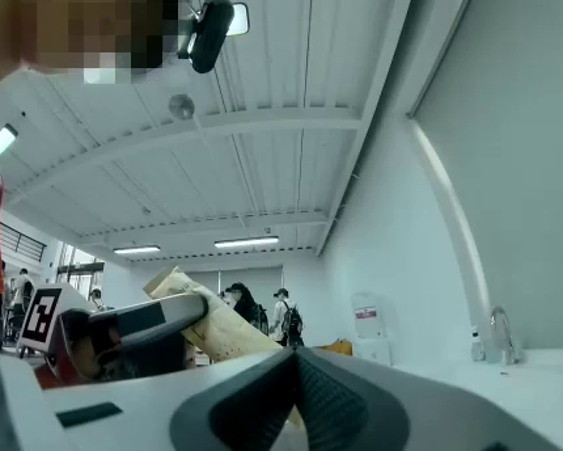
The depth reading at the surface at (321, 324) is 3.85 m.
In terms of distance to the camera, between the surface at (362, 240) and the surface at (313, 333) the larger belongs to the surface at (313, 333).
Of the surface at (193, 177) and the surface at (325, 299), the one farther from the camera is the surface at (325, 299).
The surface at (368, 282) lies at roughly 2.15 m from the camera.
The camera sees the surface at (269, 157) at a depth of 2.36 m.
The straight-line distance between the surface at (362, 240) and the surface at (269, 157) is 1.53 m.
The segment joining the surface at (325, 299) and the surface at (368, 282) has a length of 2.16 m.
